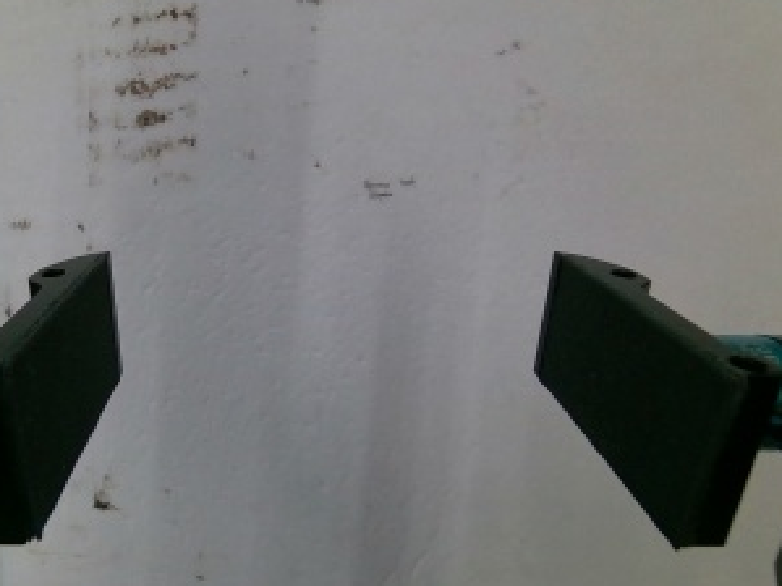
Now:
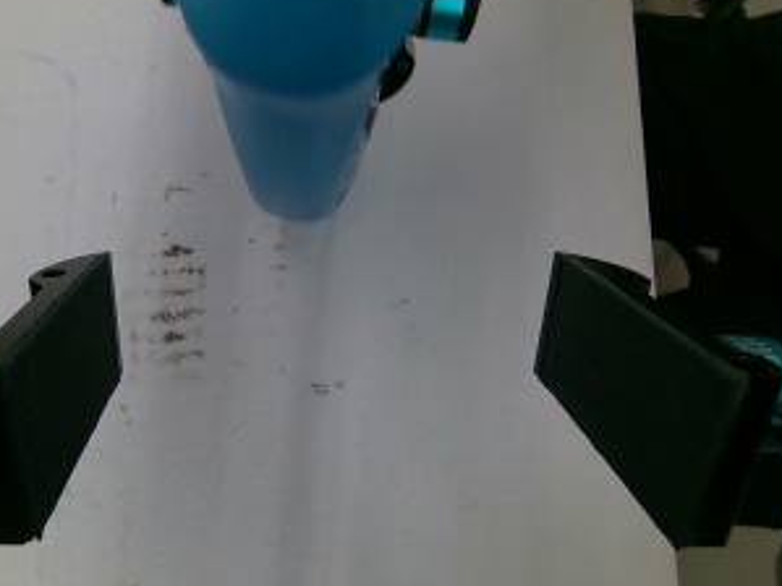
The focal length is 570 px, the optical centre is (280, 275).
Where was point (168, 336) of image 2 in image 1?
[143, 117]
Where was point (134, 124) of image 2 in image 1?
out of view
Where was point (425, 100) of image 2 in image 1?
out of view
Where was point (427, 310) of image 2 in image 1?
[555, 58]
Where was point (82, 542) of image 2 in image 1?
hidden
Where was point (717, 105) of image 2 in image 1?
out of view
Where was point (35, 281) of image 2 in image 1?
on the gripper
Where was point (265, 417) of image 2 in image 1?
[292, 235]
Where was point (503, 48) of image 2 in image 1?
out of view
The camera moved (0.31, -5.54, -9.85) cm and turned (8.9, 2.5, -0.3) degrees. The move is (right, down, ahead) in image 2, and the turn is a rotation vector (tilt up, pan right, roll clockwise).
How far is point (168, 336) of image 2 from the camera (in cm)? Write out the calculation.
In image 1: (143, 117)
Lens distortion: small
Without the rotation = (143, 117) rotated by (-8.9, -2.5, 0.3) degrees = (122, 207)
Parallax in y = 207 - 336 = -129 px
Pixels from centre = 207 - 275 = -68 px
Depth = (focal length * move down - pixels from centre * move ahead) / parallax = (570 * (-5.54) - (-68) * (-9.85)) / (-129) = (-3157.8 - 669.8) / (-129) = -3827.6 / (-129) = 29.7 cm
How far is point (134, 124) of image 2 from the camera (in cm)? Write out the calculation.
In image 1: out of view, so can't triangulate
Depth ~ 31.5 cm
